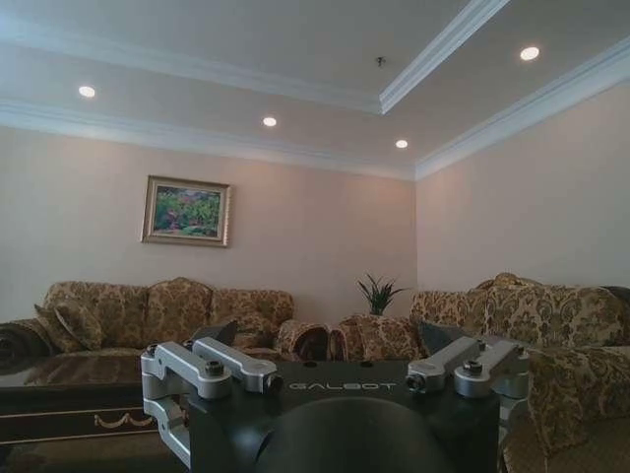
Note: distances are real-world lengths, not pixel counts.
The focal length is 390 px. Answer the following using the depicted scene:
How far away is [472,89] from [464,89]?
0.068 meters

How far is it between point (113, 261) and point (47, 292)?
564mm

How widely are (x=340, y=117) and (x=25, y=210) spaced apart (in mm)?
2838

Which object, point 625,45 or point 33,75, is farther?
point 33,75

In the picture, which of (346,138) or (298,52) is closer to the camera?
(298,52)

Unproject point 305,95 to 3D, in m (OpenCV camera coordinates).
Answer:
(-0.025, -1.185, 3.148)

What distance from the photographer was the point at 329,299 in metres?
3.991

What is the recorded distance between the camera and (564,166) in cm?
274.7

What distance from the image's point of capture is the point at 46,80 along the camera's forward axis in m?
2.984

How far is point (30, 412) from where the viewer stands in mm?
1399

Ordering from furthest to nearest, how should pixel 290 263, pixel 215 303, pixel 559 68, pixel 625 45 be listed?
pixel 290 263 > pixel 215 303 > pixel 559 68 > pixel 625 45

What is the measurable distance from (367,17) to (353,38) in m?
0.222

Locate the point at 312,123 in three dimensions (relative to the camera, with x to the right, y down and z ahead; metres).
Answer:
(0.036, -1.091, 3.618)

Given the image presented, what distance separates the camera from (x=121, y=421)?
4.881 ft

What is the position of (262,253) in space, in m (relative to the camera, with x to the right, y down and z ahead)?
(-0.463, 0.142, 3.849)

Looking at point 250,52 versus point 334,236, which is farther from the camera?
point 334,236

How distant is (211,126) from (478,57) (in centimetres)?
239.5

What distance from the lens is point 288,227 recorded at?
3981 mm

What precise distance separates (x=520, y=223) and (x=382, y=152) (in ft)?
5.584

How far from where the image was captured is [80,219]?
3376mm

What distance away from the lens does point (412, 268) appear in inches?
172.36

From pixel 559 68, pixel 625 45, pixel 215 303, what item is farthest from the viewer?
pixel 215 303

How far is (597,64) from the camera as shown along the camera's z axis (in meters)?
2.541
